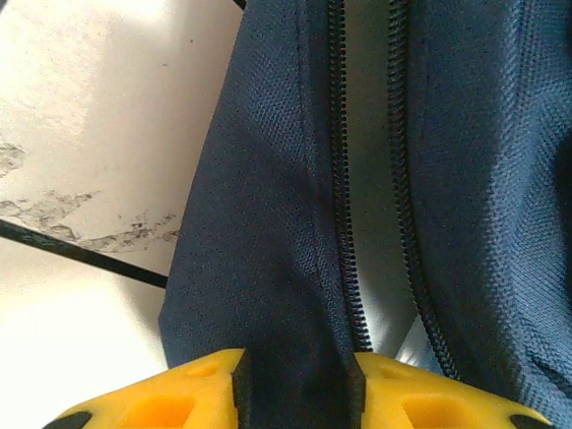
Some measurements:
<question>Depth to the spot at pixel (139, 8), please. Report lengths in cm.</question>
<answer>11.9 cm or so.</answer>
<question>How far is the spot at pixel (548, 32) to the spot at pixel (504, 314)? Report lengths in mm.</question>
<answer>About 60 mm, straight-line.</answer>
